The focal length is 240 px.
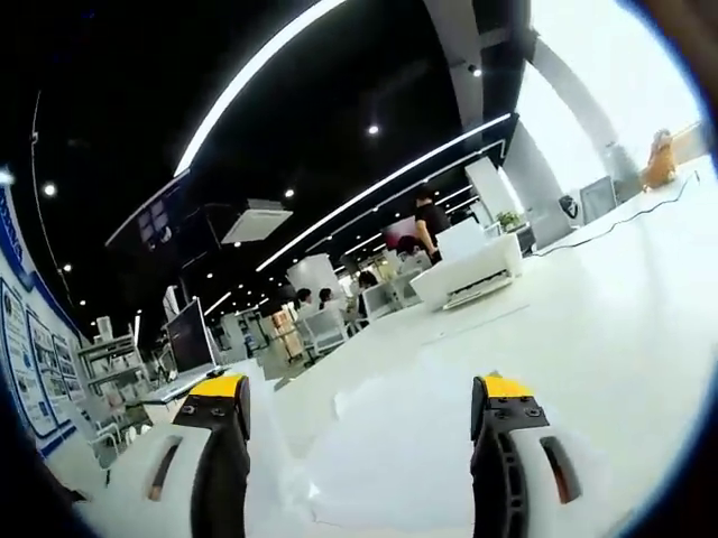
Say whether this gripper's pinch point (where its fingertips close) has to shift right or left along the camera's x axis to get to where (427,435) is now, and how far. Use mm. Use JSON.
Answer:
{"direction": "right", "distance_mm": 69}

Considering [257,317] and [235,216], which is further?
[257,317]

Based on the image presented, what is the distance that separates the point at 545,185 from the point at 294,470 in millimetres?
5404

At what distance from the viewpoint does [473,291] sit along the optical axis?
741 mm

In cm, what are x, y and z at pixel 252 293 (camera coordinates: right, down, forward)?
(-247.7, 48.3, 509.0)

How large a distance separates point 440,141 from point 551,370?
4352 mm

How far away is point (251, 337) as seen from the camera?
4.877m

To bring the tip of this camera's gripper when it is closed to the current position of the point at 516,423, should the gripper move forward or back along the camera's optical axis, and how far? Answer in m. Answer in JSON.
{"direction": "back", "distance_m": 0.070}

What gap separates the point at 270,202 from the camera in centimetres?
333.1

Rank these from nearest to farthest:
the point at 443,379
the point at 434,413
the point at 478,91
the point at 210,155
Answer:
the point at 434,413 → the point at 443,379 → the point at 210,155 → the point at 478,91

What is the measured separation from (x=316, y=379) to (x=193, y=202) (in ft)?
2.382

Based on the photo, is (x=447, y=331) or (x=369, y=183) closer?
(x=447, y=331)

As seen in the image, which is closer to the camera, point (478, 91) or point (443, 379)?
point (443, 379)

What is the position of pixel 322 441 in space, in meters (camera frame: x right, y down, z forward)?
(-0.057, 0.261, 0.294)

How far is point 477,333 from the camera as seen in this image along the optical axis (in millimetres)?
453

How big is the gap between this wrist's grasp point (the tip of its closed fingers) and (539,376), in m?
0.237

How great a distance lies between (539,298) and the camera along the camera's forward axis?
0.423m

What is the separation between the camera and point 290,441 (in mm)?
320

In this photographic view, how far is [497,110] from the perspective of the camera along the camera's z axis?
2944mm

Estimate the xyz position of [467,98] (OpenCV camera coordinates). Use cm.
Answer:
(159.0, -258.2, 251.8)

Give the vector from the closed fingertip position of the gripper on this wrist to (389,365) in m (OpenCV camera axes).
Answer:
(0.059, 0.164, 0.392)

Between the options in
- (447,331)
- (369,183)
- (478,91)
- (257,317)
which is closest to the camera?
(447,331)

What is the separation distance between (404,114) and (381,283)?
2356mm

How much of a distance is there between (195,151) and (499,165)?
6.962 m

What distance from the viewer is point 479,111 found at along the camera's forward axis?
114.17 inches

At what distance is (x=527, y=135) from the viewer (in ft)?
10.125

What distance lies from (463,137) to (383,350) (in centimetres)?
417.8
